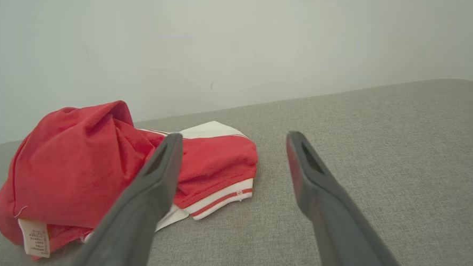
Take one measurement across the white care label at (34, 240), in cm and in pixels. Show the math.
True size ≈ 3.2 cm
Edge pixels: (31, 220), (38, 256)
Size in pixels = sqrt((38 - 31)^2 + (256 - 220)^2) = 37 px
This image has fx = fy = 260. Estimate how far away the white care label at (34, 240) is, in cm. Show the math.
Depth = focal length * true size / size in pixels = 260 * 3.2 / 37 = 22.5 cm
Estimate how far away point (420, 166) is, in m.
0.253
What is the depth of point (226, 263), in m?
0.202
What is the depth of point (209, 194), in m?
0.239
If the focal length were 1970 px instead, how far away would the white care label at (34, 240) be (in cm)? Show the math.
Depth = focal length * true size / size in pixels = 1970 * 3.2 / 37 = 170.4 cm
